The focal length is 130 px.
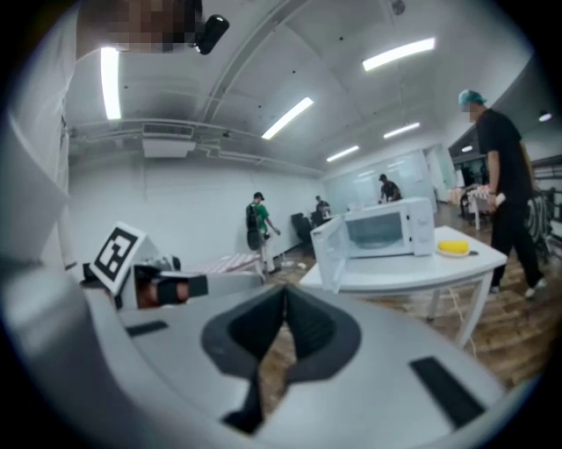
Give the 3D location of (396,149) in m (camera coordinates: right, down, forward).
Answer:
(4.167, -2.662, 3.693)

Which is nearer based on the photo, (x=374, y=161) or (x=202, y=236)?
(x=202, y=236)

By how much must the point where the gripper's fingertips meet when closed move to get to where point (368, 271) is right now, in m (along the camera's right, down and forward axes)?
(0.378, 0.171, 0.402)

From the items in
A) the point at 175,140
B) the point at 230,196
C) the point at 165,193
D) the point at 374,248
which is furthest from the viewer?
the point at 230,196

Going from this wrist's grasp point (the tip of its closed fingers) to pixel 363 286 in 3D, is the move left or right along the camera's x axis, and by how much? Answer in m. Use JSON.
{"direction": "right", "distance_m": 0.310}

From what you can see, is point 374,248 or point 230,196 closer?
point 374,248

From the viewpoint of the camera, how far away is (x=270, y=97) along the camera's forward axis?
2.263 metres

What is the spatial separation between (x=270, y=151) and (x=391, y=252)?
4.357 m

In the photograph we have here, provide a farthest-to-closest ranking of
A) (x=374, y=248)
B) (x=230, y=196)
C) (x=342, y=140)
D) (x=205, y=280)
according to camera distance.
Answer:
1. (x=342, y=140)
2. (x=230, y=196)
3. (x=374, y=248)
4. (x=205, y=280)

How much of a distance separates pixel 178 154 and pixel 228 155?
3.615ft

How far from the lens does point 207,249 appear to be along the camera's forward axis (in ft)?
8.233

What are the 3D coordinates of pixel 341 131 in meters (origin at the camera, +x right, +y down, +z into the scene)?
(2.120, -3.367, 4.182)

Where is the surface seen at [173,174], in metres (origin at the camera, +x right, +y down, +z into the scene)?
(-2.372, -1.002, 2.257)

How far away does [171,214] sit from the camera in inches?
84.71

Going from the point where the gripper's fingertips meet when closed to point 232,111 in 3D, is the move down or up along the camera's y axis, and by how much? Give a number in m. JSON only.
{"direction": "up", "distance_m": 2.527}

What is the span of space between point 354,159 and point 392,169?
1645 millimetres

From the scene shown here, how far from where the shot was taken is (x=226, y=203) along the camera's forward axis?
9.836 feet

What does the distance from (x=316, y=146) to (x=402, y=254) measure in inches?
224.19

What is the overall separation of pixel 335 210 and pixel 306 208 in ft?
5.754

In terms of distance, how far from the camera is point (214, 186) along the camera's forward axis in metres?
2.868

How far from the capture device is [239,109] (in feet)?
7.780

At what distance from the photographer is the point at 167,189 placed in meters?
2.141

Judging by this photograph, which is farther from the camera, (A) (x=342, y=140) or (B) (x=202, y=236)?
(A) (x=342, y=140)

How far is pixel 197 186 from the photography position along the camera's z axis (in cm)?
258.4

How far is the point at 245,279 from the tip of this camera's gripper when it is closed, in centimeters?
4.2

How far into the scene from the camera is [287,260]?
10.680ft

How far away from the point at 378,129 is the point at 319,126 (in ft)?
8.292
